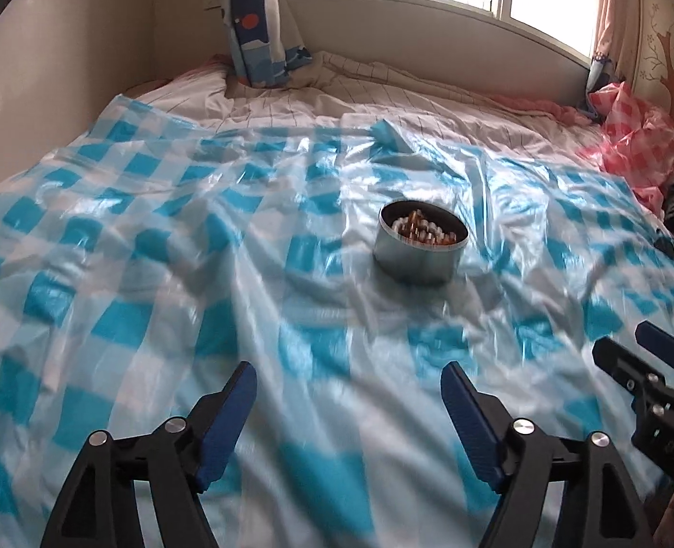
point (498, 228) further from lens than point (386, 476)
yes
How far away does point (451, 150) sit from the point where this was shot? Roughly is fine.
0.54 m
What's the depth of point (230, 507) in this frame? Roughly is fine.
0.13 m
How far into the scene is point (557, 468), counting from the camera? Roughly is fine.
0.05 m
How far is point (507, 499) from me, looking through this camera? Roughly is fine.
0.04 m
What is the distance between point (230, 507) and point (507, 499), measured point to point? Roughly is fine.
0.16 m
